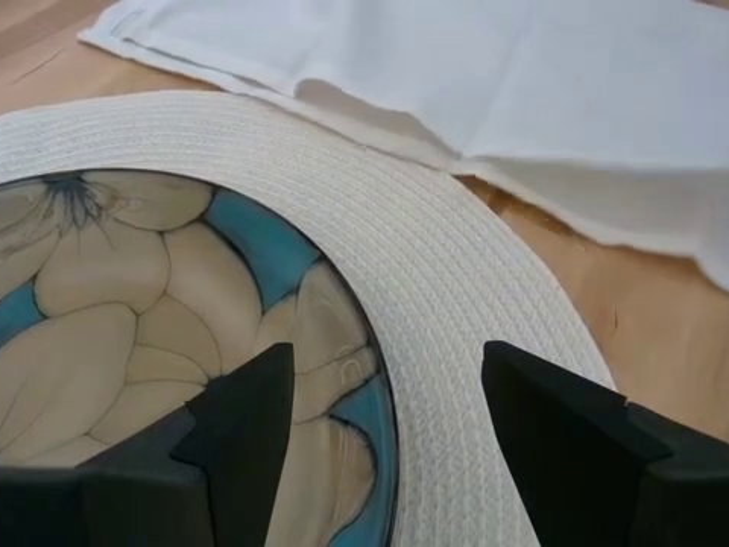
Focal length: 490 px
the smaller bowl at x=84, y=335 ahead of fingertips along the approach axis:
60 mm.
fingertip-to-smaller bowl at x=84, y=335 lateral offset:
103 mm to the left.
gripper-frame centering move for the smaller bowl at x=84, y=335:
103 mm to the left, 23 mm down.
